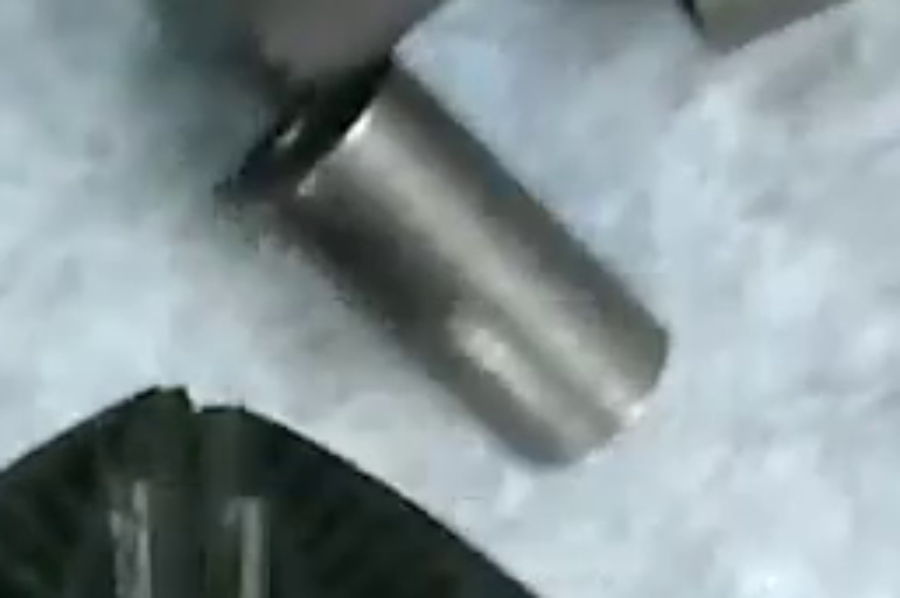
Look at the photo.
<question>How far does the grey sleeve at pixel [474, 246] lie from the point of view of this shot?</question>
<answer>12.0 cm</answer>
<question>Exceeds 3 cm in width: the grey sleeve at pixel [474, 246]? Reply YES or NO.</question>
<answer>NO</answer>
